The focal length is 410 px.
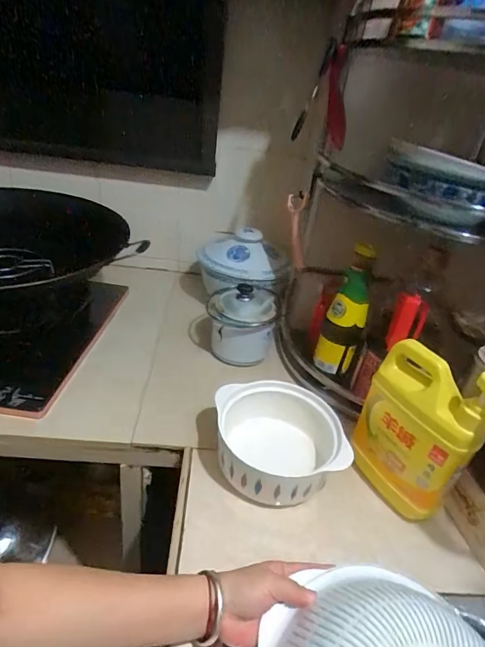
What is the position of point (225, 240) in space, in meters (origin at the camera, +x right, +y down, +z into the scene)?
(-0.041, -0.196, 0.973)

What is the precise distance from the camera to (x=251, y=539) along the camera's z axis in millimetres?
520

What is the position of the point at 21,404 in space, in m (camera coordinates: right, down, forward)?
(-0.348, 0.128, 0.651)

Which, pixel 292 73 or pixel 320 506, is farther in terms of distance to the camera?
pixel 292 73

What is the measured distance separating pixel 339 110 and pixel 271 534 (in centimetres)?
63.9

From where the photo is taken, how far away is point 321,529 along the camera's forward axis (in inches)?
21.29

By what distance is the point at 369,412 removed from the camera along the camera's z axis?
1.899 ft

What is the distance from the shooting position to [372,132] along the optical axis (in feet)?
2.32

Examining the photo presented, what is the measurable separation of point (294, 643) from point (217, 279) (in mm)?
677

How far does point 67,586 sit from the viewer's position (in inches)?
14.21

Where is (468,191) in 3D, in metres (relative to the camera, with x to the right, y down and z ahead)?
(0.297, -0.174, 0.543)

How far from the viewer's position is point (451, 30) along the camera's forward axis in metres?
0.46

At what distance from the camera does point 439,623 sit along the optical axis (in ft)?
1.23

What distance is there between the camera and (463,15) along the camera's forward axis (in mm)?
436

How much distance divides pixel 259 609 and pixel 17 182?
1013 millimetres

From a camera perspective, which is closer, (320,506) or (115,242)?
(320,506)

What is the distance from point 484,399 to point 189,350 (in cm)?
55.5

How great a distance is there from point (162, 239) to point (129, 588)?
87.9 centimetres

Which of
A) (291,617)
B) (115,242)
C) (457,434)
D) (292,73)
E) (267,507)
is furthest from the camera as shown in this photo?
(115,242)

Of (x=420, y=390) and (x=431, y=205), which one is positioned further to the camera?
(x=431, y=205)

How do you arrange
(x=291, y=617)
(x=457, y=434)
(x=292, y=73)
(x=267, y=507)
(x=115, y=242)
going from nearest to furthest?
(x=291, y=617) → (x=457, y=434) → (x=267, y=507) → (x=292, y=73) → (x=115, y=242)

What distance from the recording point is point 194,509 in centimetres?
54.8

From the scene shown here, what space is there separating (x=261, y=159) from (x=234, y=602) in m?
0.86
